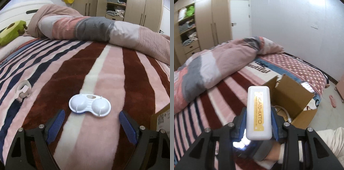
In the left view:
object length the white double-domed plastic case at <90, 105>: 6.3 cm
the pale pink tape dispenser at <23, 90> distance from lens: 11.9 cm
